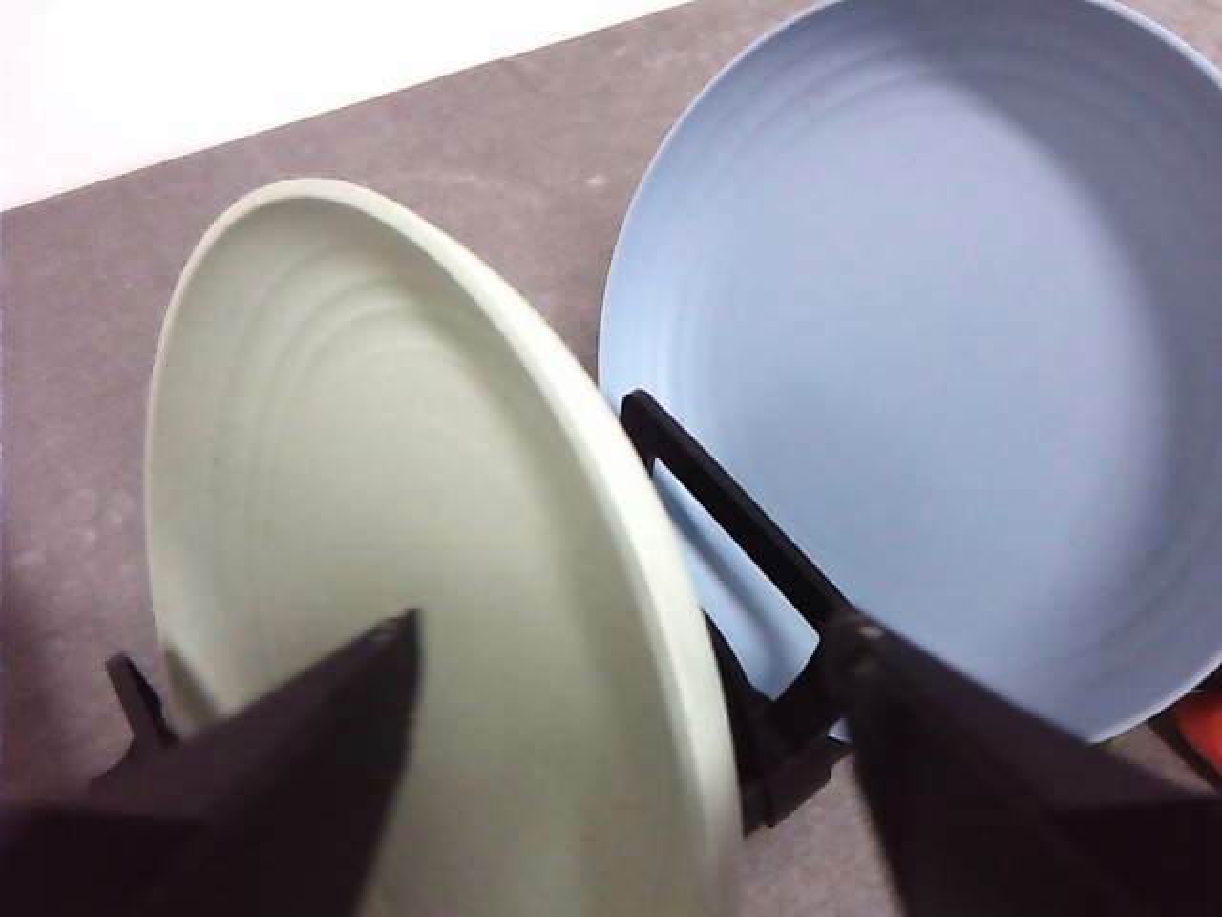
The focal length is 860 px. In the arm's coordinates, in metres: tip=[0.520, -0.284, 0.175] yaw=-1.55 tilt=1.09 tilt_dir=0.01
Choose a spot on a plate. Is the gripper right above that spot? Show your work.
Plate: pixel (913, 281)
Where the gripper would land: (624, 635)
Gap right in the image ≈ 0.081 m
Gap up in the image ≈ 0.127 m
Image right, in the arm's axes = (cos(yaw), sin(yaw)) = (cos(-1.55), sin(-1.55)) = (0.021, -1.000)
Image up, in the arm's axes = (-sin(yaw), cos(yaw)) = (1.000, 0.021)
Move = gap right × image right + gap up × image up = 0.081 × (0.021, -1.000) + 0.127 × (1.000, 0.021) = (0.129, -0.078) m
Target = tip + move = (0.520, -0.284) + (0.129, -0.078) = (0.649, -0.362) m
Distance to move = √(0.129² + (-0.078)²) = 0.151 m
Lined up (within 0.02 m)? 0.151 ≥ 0.02, so no
